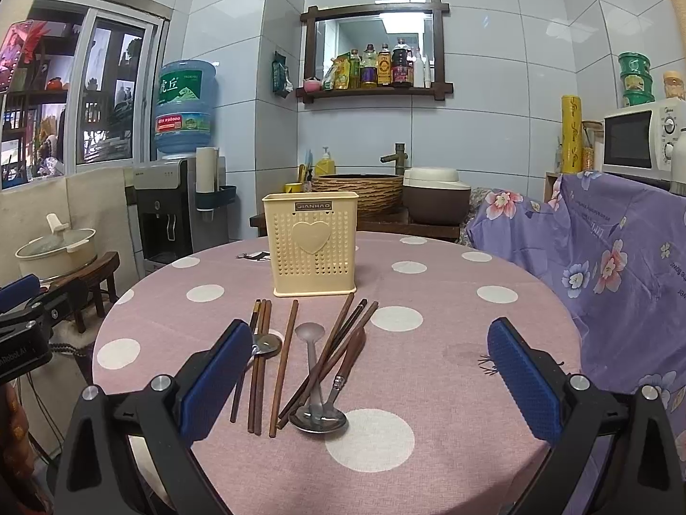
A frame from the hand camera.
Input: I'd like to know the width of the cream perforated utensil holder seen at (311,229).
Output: Around 13.1 cm, I'd say.
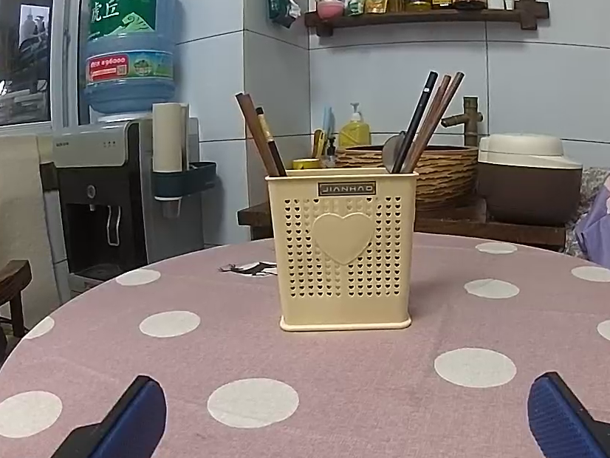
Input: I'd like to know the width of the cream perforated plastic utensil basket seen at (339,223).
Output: Around 13.0 cm, I'd say.
